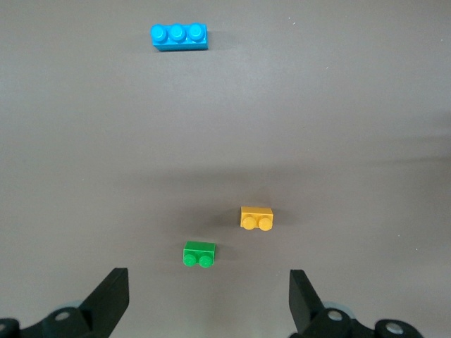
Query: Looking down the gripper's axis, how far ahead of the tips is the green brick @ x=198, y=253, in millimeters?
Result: 376
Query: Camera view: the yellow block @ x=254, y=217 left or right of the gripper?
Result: right
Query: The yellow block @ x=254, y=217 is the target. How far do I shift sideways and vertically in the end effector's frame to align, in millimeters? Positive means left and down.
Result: [-62, +59]
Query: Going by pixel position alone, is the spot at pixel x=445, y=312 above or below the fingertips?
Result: below
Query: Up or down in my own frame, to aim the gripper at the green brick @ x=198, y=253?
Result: down
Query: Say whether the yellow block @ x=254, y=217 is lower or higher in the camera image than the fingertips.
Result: higher
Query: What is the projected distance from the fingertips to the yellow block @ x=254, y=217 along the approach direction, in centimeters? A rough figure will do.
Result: 36
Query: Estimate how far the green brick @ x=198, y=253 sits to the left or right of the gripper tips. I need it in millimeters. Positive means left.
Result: +49
